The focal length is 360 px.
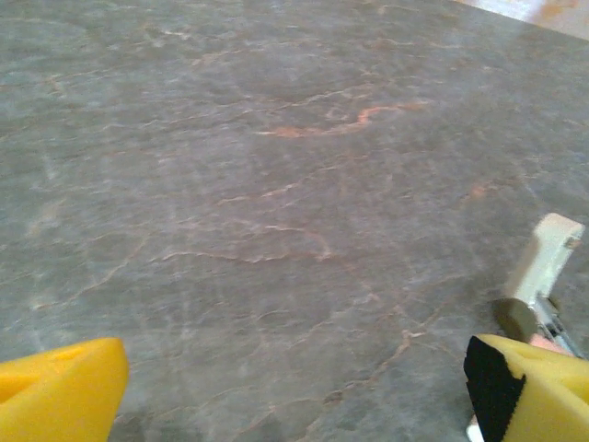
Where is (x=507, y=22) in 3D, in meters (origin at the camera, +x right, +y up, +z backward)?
(0.311, 0.285, -0.514)

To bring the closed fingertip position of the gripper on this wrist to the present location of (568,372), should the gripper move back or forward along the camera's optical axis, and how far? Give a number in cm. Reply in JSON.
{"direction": "back", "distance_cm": 2.3}

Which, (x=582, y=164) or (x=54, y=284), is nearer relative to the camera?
(x=54, y=284)

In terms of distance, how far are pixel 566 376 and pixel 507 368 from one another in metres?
0.010

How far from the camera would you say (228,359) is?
6.98 inches

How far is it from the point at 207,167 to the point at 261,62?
0.128 m

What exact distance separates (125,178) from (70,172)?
3.0 centimetres

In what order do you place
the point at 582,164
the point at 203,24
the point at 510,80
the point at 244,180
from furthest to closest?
the point at 510,80
the point at 582,164
the point at 203,24
the point at 244,180

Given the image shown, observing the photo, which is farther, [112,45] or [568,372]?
[112,45]

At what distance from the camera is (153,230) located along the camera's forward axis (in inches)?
7.94

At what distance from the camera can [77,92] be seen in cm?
23.8

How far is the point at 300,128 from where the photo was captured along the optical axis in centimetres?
27.8

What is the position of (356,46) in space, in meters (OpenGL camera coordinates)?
(0.067, 0.177, -0.364)

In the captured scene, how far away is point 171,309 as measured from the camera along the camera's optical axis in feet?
0.599

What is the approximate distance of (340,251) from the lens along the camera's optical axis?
0.752 feet

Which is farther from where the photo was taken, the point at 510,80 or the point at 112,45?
the point at 510,80

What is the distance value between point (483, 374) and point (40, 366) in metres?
0.099

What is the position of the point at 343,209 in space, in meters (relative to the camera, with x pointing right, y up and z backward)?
(0.037, 0.008, -0.248)

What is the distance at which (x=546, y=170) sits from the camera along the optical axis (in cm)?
34.2

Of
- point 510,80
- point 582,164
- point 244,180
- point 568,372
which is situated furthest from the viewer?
point 510,80

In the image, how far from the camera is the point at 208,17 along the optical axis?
32.0 centimetres

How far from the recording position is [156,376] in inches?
6.50

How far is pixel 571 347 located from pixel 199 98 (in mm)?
296

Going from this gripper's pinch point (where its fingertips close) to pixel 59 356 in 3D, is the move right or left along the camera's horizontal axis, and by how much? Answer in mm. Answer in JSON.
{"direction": "left", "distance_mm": 53}

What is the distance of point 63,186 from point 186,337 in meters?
0.110

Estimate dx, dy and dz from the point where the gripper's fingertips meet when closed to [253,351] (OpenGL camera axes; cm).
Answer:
(-2.0, -3.1, -8.9)

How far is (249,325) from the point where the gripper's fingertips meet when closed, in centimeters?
10.0
